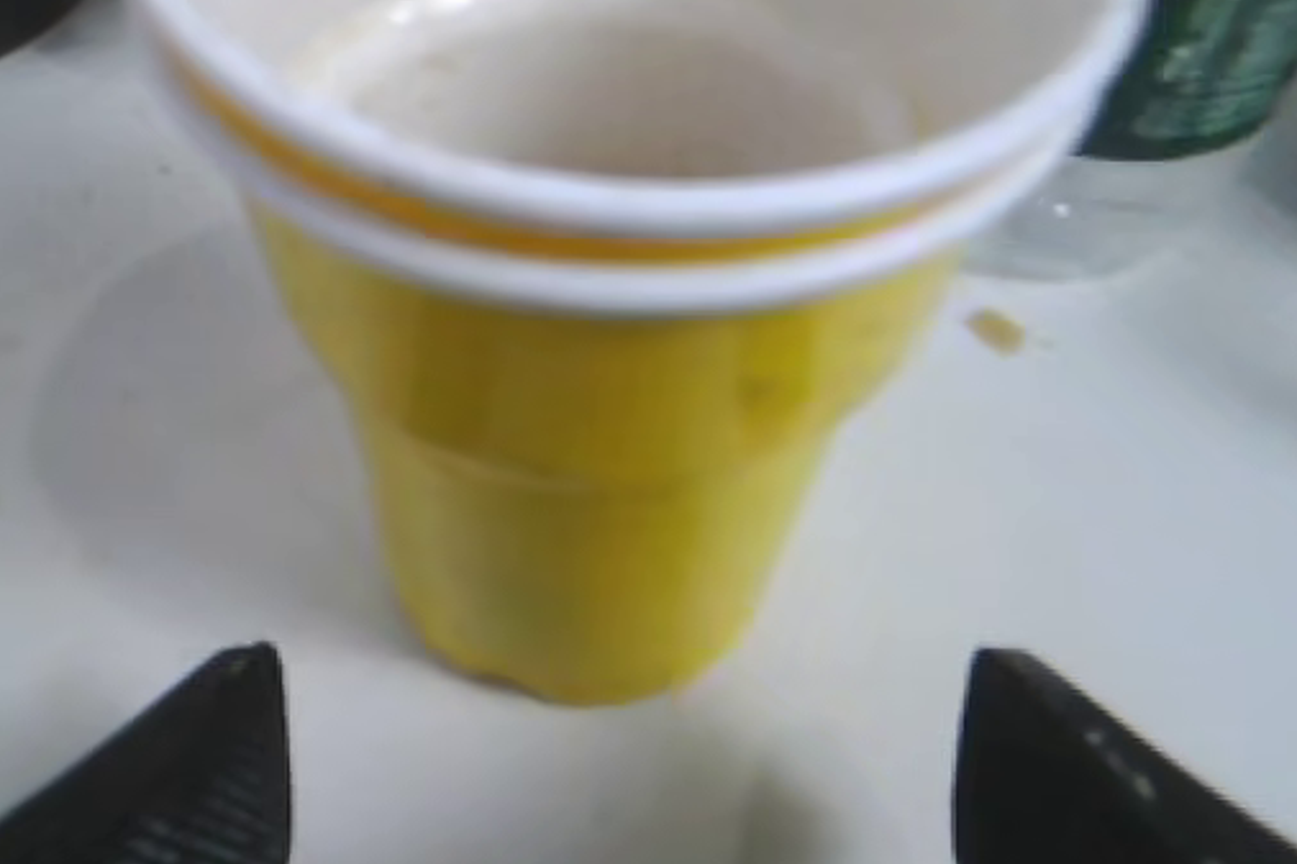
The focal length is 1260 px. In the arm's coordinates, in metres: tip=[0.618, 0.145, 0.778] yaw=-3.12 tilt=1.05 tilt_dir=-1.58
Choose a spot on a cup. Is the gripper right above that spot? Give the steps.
Cup: pixel (595, 521)
Where the gripper would land: (606, 833)
Gap right in the picture ≈ -0.004 m
Gap up in the picture ≈ 0.010 m
Picture right, in the arm's axes = (cos(yaw), sin(yaw)) = (cos(-3.12), sin(-3.12)) = (-1.000, -0.022)
Picture up, in the arm's axes = (-sin(yaw), cos(yaw)) = (0.022, -1.000)
Move = gap right × picture right + gap up × picture up = -0.004 × (-1.000, -0.022) + 0.010 × (0.022, -1.000) = (0.004, -0.010) m
Goal = tip + move = (0.618, 0.145) + (0.004, -0.010) = (0.622, 0.135) m
Distance to move = √(0.004² + (-0.010)²) = 0.011 m
Lined up (within 0.02 m)? 0.011 < 0.02, so yes
